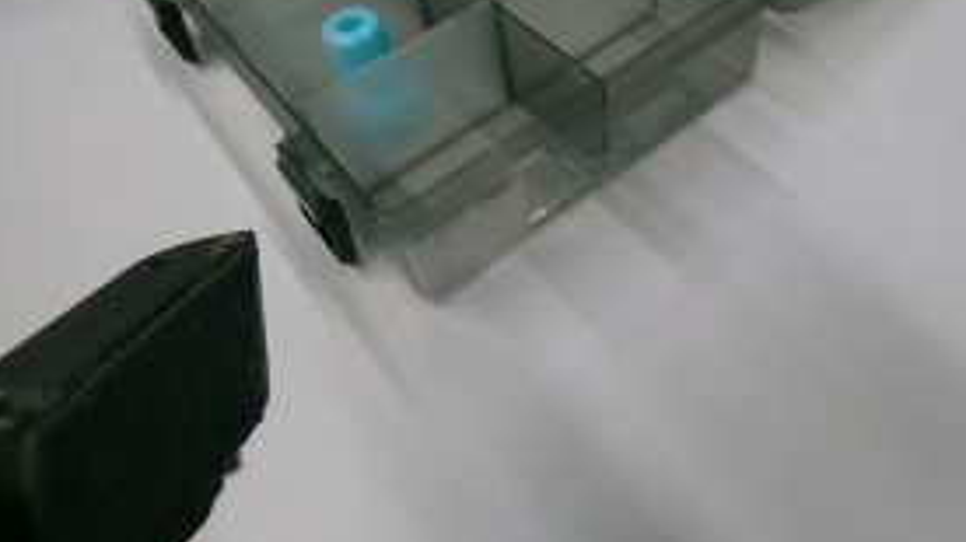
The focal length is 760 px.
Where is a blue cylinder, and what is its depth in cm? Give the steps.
Location: (355, 40)
Opposite edges: (326, 50), (383, 21)
Span in the image = sqrt((383 - 326)^2 + (50 - 21)^2) = 64 px
True span ≈ 1.8 cm
Depth = focal length * true span / span in the image = 760 * 1.8 / 64 = 21.4 cm
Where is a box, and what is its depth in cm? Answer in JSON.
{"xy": [519, 215], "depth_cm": 20.2}
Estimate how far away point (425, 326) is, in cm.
20.0
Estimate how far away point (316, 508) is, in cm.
17.3
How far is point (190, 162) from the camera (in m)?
0.246
